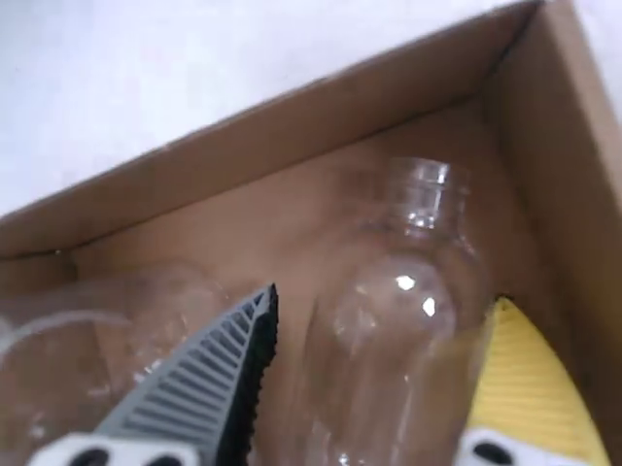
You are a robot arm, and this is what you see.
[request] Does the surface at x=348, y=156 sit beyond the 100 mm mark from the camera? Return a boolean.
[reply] true
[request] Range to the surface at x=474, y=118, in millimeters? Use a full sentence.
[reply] The surface at x=474, y=118 has a depth from the camera of 143 mm.
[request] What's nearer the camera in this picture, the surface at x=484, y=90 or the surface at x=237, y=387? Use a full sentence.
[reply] Of the surface at x=484, y=90 and the surface at x=237, y=387, the shallower in depth is the surface at x=237, y=387.
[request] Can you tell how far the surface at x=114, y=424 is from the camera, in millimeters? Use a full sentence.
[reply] The distance from the camera to the surface at x=114, y=424 is 80 mm.
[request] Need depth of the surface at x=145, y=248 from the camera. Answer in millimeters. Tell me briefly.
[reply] The surface at x=145, y=248 sits 175 mm from the camera.
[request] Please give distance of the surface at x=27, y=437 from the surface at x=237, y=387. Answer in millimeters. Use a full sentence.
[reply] The actual distance between the surface at x=27, y=437 and the surface at x=237, y=387 is close to 105 mm.
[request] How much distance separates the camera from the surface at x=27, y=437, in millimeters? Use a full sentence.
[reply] Looking through the camera, the surface at x=27, y=437 is about 150 mm away.
